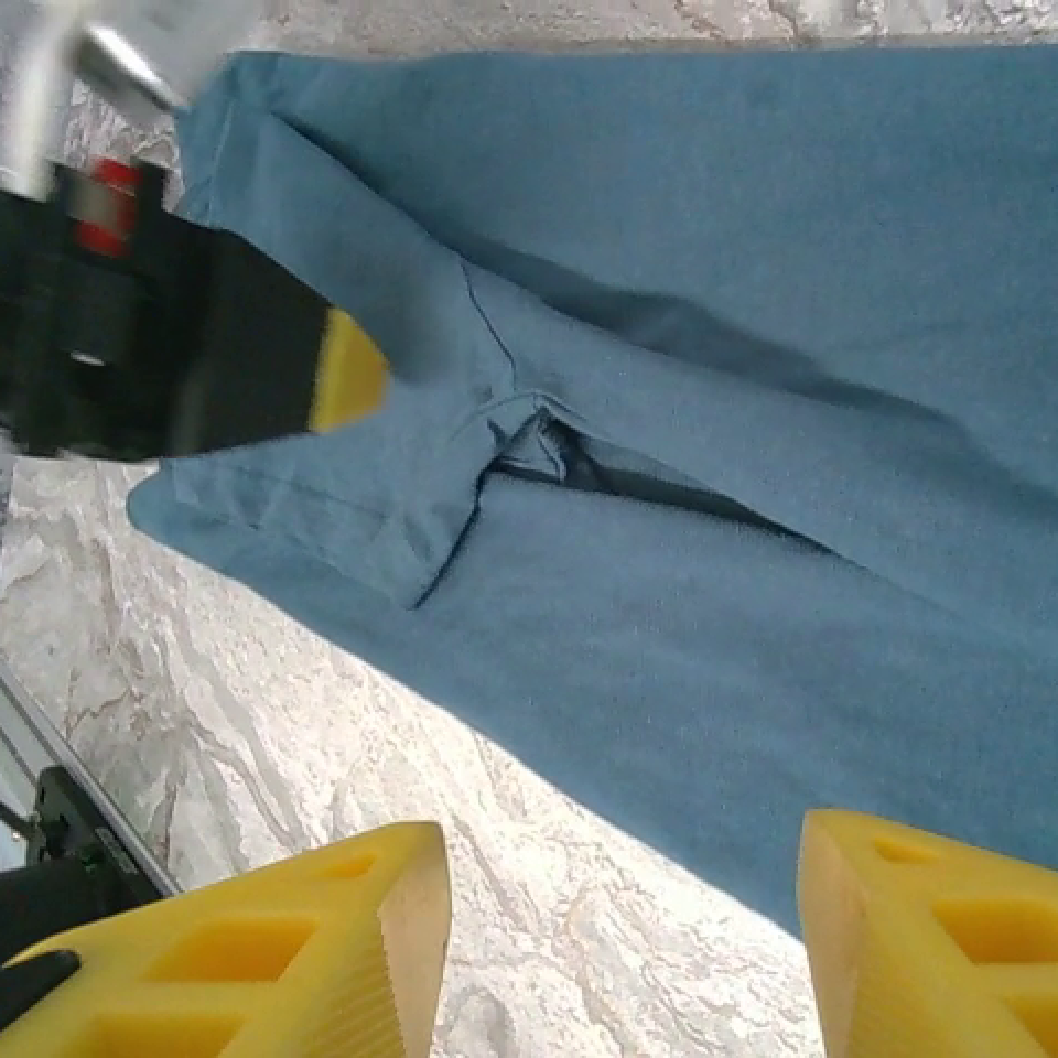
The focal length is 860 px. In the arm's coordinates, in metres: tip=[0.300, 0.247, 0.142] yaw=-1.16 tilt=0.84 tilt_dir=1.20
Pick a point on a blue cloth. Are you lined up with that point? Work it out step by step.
Blue cloth: pixel (838, 446)
Where the gripper would land if lowered straight down: (969, 735)
Offset right in the picture ~ -0.024 m
Offset up in the picture ~ 0.067 m
Picture right, in the arm's axes = (cos(yaw), sin(yaw)) = (cos(-1.16), sin(-1.16)) = (0.399, -0.917)
Picture up, in the arm's axes = (-sin(yaw), cos(yaw)) = (0.917, 0.399)
Move = offset right * picture right + offset up * picture up = -0.024 * (0.399, -0.917) + 0.067 * (0.917, 0.399) = (0.052, 0.049) m
Goal = tip + move = (0.300, 0.247) + (0.052, 0.049) = (0.352, 0.296) m
Length of the move = sqrt(0.052**2 + 0.049**2) = 0.071 m
Lined up (within 0.02 m)? 0.071 >= 0.02, so no
